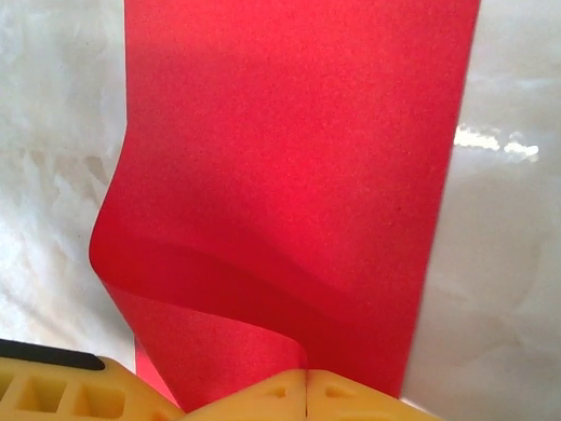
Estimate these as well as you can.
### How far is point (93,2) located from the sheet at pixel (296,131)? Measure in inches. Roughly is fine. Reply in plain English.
distance from point (93,2) to the sheet at pixel (296,131) is roughly 3 inches

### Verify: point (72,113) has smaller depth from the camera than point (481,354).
no

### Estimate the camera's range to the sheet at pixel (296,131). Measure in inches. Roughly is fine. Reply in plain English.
From the look of it, the sheet at pixel (296,131) is 4 inches from the camera.

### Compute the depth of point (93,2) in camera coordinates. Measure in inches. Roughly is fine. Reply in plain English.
Looking through the camera, point (93,2) is about 5 inches away.

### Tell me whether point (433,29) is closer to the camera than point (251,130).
yes

